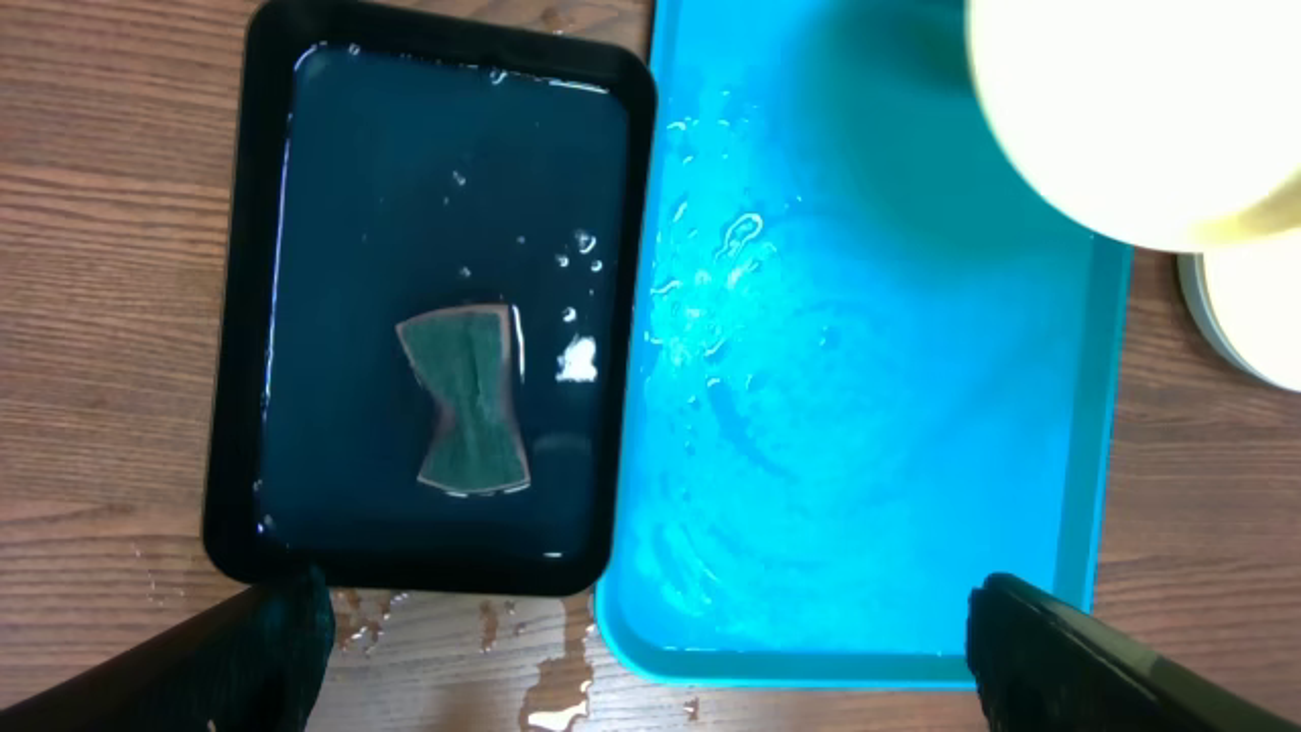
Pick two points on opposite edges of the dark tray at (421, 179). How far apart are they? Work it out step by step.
Real span ≈ 19.1 cm
Edges: (226, 285), (629, 321)
Span in pixels = √((629 - 226)² + (321 - 285)²) = 405 px
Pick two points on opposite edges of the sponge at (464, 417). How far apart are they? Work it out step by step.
Real span ≈ 9.2 cm
Edges: (451, 307), (474, 493)
Span in pixels = √((474 - 451)² + (493 - 307)²) = 187 px
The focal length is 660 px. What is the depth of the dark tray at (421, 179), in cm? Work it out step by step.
Distance = focal length × real span / span in pixels = 660 × 19.1 / 405 = 31.1 cm
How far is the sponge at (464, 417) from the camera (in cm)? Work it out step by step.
Distance = focal length × real span / span in pixels = 660 × 9.2 / 187 = 32.5 cm
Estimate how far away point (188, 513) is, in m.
0.33
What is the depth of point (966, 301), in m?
0.40
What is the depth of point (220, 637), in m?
0.07
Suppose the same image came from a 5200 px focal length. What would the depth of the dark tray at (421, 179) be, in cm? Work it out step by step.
Distance = focal length × real span / span in pixels = 5200 × 19.1 / 405 = 245.2 cm
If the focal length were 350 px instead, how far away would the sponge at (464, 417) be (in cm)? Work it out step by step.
Distance = focal length × real span / span in pixels = 350 × 9.2 / 187 = 17.2 cm
